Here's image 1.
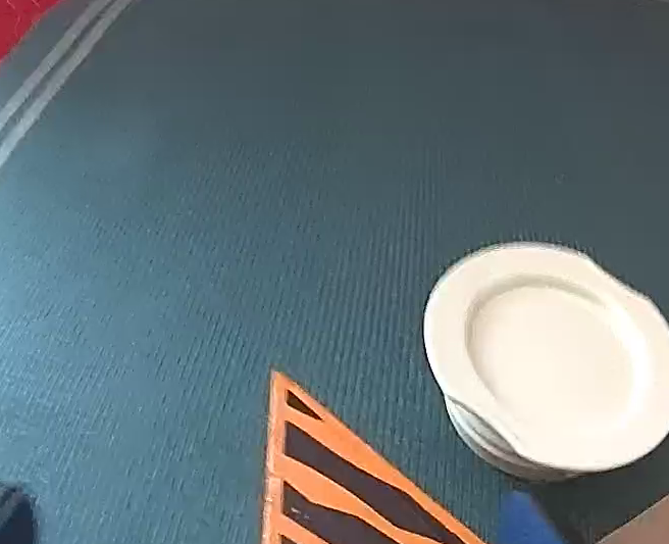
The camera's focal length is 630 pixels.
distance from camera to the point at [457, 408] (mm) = 143
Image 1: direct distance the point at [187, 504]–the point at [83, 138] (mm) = 162
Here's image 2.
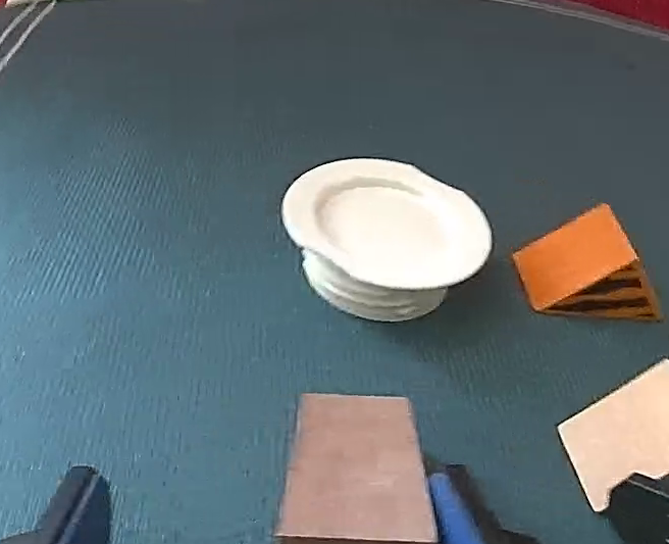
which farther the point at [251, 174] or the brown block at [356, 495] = point at [251, 174]
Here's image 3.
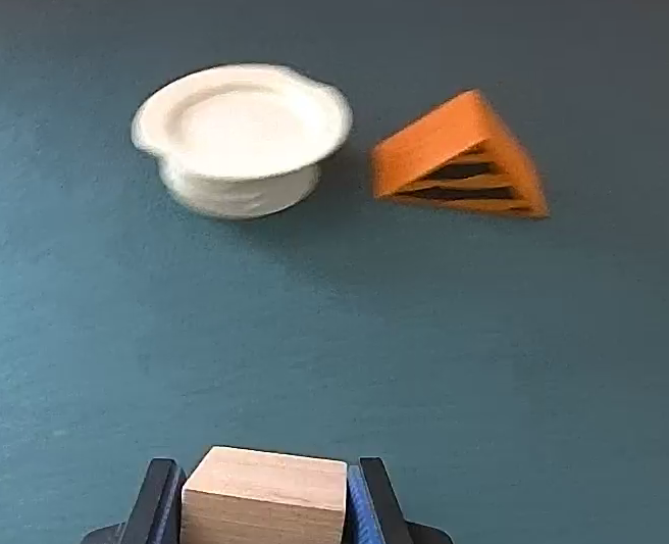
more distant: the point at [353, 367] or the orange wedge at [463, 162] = orange wedge at [463, 162]
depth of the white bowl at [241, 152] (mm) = 187
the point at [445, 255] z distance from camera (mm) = 190
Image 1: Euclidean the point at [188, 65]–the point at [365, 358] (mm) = 181
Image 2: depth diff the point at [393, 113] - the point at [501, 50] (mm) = -95
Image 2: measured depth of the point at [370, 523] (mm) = 102
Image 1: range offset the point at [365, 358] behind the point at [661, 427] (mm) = 39
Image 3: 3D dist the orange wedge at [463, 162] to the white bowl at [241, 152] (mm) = 69
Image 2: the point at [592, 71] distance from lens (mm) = 401
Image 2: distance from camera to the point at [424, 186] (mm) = 212
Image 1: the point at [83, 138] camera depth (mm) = 234
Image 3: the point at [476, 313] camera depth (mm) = 176
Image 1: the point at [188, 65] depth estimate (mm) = 277
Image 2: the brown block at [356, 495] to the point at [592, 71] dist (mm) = 387
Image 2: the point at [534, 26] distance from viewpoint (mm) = 452
